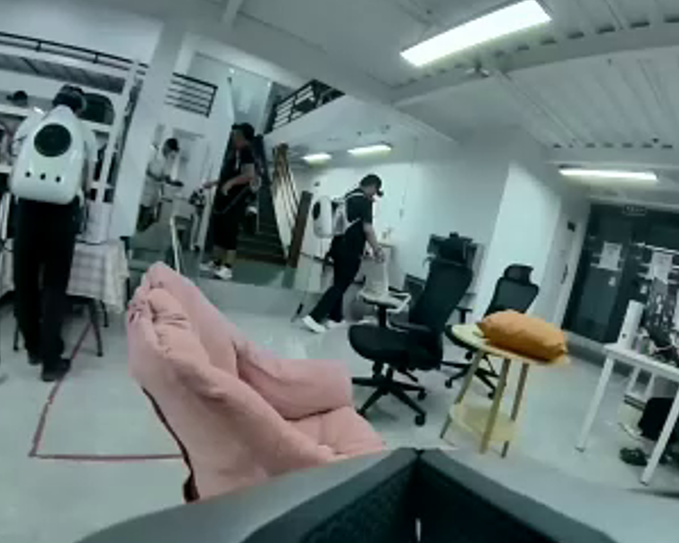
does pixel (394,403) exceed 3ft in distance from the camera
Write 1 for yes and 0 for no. 1
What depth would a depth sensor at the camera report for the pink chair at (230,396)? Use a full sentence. By my estimate, the pink chair at (230,396) is 1.3ft from the camera.
